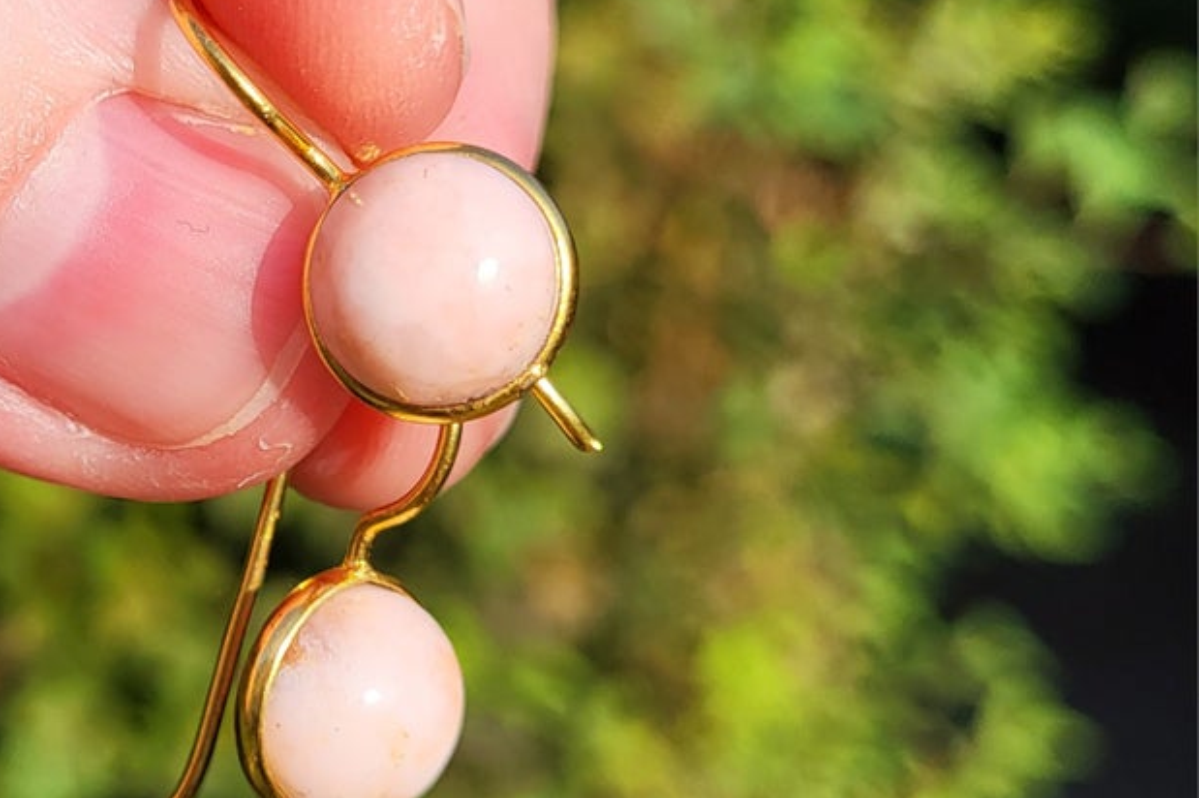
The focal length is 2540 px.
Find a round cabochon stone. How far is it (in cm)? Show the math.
Location: (434, 279)
Endpoints: (409, 405), (460, 150)
Apparent span = sqrt((460 - 409)^2 + (405 - 150)^2) = 260 px
Physical span: about 1.1 cm
Depth = focal length * physical span / apparent span = 2540 * 1.1 / 260 = 10.7 cm
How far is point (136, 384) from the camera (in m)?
0.111
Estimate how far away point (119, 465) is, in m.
0.116
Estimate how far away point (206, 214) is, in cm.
10.9
